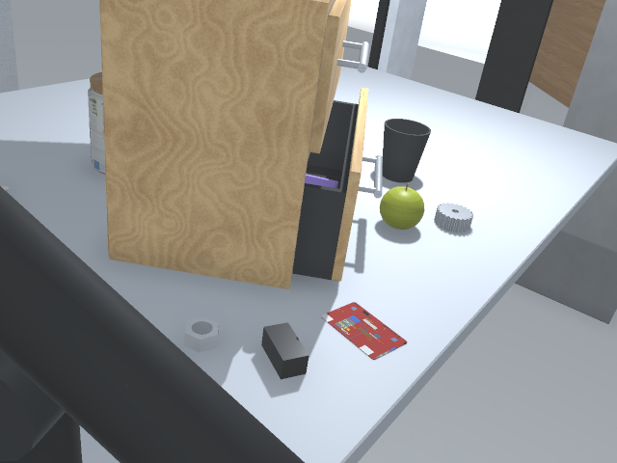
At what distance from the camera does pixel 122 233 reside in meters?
0.717

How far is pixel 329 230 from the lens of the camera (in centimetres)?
70.5

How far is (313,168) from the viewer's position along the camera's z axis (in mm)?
1017

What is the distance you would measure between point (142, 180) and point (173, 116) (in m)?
0.086

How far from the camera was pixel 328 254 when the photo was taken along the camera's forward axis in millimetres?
721

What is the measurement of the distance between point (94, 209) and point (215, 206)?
0.236 metres

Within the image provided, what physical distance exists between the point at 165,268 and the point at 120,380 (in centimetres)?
50.6

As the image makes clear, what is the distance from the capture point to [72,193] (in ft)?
2.841

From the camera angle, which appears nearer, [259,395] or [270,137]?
[259,395]

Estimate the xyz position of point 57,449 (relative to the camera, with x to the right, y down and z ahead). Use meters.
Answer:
(-0.131, 0.113, 0.324)

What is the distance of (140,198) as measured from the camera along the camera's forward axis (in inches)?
27.23

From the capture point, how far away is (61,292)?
0.245 meters

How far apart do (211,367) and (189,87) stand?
28.0cm

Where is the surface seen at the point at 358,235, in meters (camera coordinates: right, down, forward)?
(0.070, 0.006, 0.864)

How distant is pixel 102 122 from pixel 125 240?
24.5 cm

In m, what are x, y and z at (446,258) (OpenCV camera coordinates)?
(0.189, 0.038, 0.839)

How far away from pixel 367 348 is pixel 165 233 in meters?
0.264

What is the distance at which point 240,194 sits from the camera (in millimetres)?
675

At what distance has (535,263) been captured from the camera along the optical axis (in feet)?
6.546
